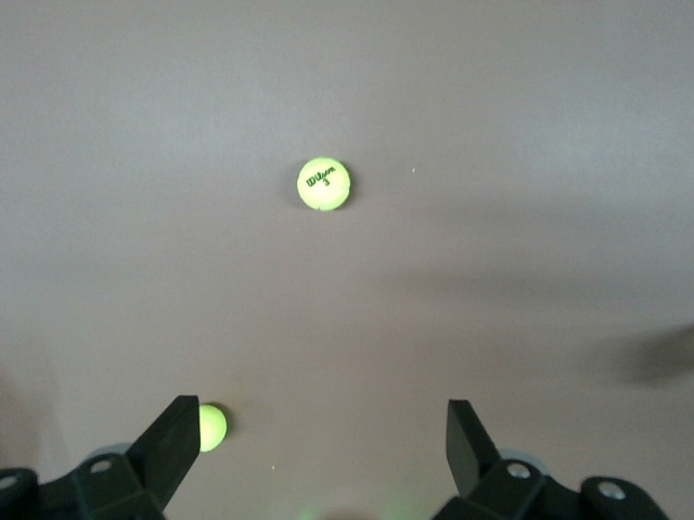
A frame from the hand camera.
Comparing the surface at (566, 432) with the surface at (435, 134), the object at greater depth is the surface at (566, 432).
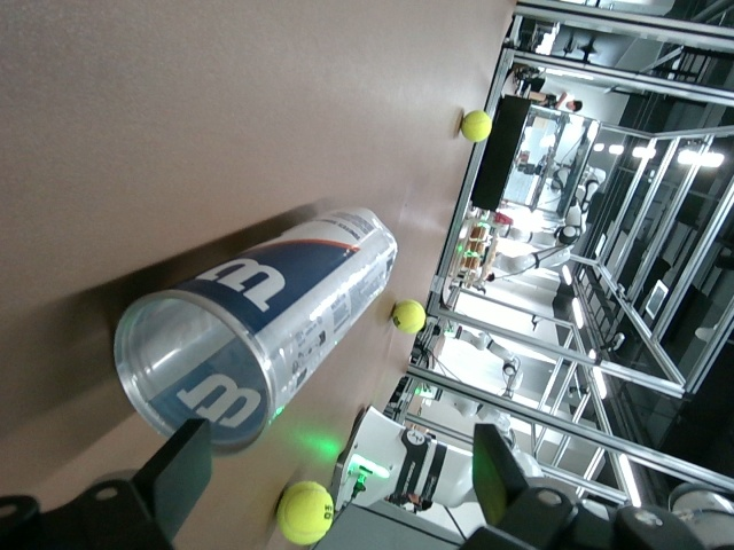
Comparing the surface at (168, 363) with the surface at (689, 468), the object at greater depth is the surface at (689, 468).
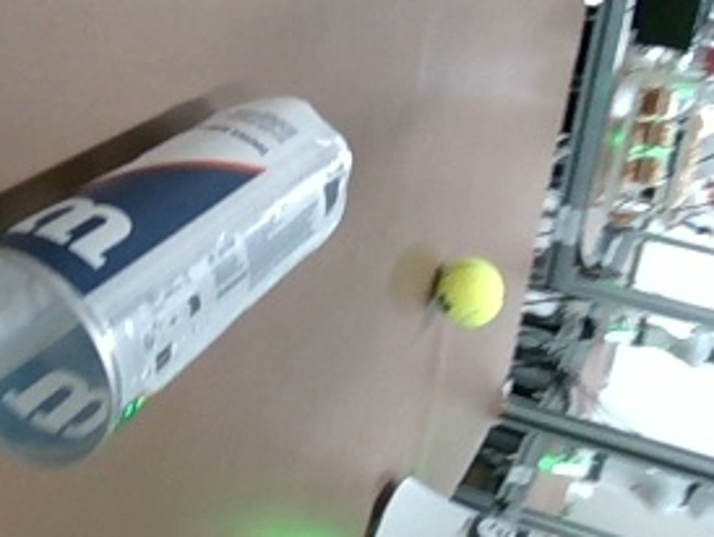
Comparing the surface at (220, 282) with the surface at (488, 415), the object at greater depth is the surface at (488, 415).
